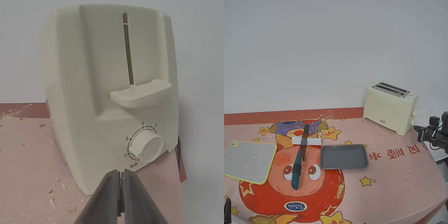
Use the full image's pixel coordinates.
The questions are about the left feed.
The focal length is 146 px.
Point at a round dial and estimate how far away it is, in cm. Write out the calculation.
Position in the image: (145, 145)
Endpoints: (137, 158), (156, 133)
Size in the image = √((156 − 137)² + (158 − 133)²) = 31 px
True size ≈ 2.7 cm
Distance = focal length × true size ÷ size in the image = 146 × 2.7 ÷ 31 = 12.7 cm
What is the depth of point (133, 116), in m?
0.117
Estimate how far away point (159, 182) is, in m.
0.134
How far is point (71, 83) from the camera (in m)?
0.092
